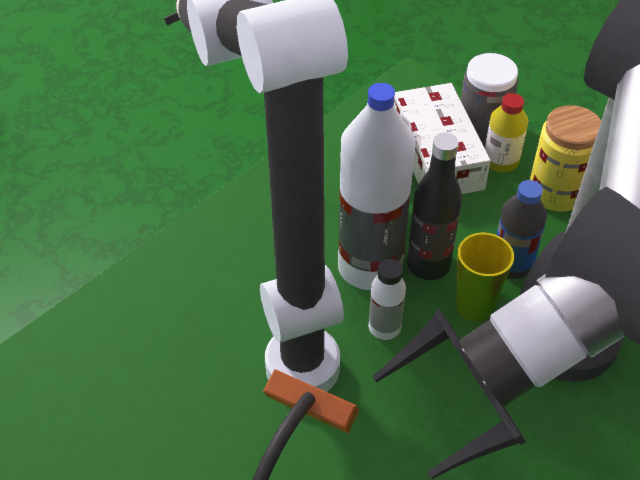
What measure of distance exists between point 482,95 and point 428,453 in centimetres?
53.5

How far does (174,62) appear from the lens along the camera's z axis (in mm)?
2932

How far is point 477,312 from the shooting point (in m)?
1.253

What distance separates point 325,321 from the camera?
110.0 cm

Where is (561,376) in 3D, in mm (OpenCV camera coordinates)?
(298, 168, 1206)

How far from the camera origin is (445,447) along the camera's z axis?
115.7 centimetres

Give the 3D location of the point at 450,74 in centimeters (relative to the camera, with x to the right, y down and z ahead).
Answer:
(38.7, -49.0, 290.0)

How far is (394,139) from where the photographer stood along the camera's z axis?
3.671 ft

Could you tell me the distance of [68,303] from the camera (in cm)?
129.1

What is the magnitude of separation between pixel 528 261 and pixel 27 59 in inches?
82.24

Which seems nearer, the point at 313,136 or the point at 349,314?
the point at 313,136

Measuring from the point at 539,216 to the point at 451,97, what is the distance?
29.8cm

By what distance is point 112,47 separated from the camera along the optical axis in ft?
9.764

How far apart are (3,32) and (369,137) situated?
2230 mm

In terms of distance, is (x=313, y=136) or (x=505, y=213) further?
(x=505, y=213)

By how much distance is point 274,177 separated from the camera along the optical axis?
94.3 cm

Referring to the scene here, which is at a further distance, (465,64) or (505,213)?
(465,64)
